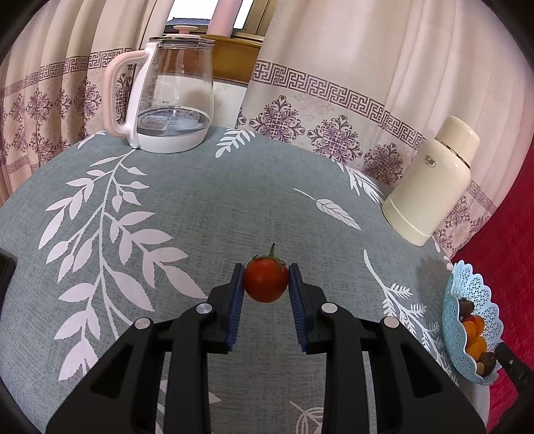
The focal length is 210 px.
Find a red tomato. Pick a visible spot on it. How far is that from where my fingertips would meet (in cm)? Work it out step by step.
Where the fingertips would meet: at (264, 272), depth ≈ 13.1 cm
Red tomato: at (266, 280), depth ≈ 11.0 cm
Forward = object depth - fingertip depth = 11.0 - 13.1 = -2.1 cm
Right of the fingertips ≈ 0.1 cm
Down from the fingertips ≈ 0.0 cm
Straight-line distance = sqrt(forward^2 + right^2 + down^2) = sqrt((-2.1)^2 + 0.1^2 + 0.0^2) = 2.1 cm
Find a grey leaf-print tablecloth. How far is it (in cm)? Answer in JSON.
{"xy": [187, 207], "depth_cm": 20.9}
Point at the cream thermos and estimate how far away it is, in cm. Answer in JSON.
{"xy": [431, 180], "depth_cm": 25.8}
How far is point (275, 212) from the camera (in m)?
0.245
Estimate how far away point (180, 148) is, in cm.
29.2
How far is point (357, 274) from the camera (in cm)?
20.8
